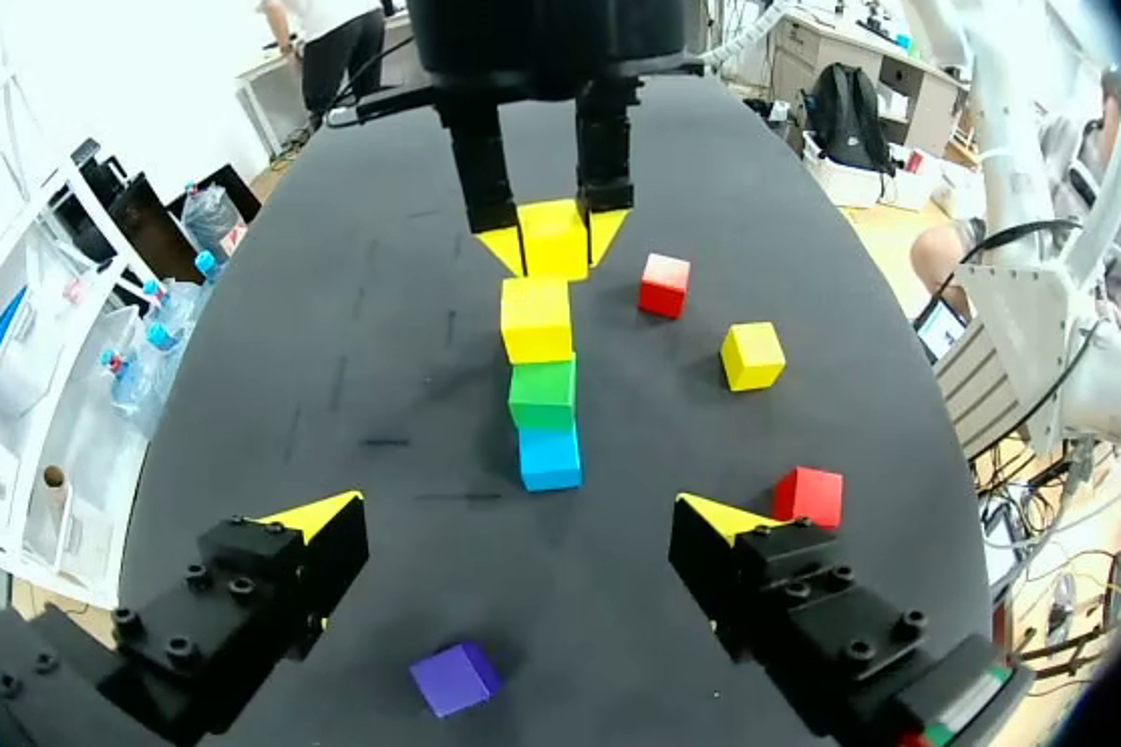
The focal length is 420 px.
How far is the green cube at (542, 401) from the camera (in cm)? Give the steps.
True span ≈ 3.3 cm
Endpoints: (542, 363), (542, 429)
Span in pixels = 429 - 363 = 66 px
Distance = focal length · true span / span in pixels = 420 · 3.3 / 66 = 21.0 cm
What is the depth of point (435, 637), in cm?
18.3
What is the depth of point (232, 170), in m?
1.615
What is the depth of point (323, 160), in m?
0.535
